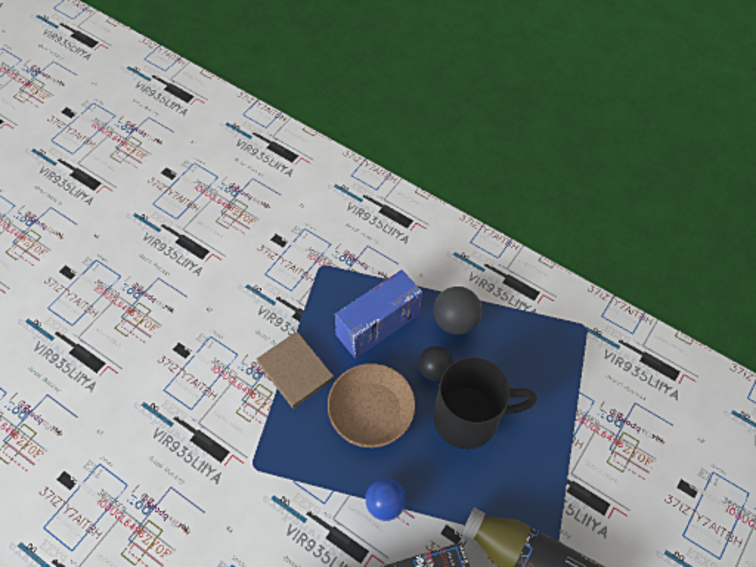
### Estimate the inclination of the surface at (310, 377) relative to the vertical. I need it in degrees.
90

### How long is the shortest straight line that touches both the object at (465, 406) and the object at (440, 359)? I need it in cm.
1.0

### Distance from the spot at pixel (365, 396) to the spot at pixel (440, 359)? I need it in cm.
9.5

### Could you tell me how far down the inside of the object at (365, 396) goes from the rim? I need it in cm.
2.0

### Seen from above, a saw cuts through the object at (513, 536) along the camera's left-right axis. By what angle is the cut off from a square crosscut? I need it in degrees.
63

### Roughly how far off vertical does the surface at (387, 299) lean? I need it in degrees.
90

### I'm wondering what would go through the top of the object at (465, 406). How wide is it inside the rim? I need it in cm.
7.0

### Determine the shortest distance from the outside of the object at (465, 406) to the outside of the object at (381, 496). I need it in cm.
7.5

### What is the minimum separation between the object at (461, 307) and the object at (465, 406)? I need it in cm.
5.7

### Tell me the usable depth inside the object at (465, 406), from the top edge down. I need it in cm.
8.4

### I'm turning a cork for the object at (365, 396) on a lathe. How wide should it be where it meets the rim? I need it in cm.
9.3

